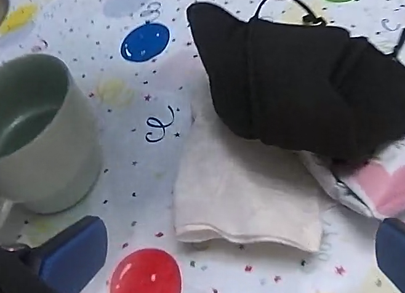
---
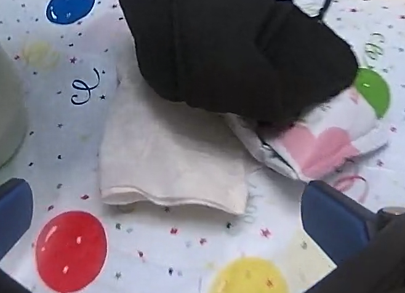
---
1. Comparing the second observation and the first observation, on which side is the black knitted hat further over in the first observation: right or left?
right
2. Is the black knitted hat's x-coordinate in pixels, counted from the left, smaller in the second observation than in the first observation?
yes
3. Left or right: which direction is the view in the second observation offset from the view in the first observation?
right
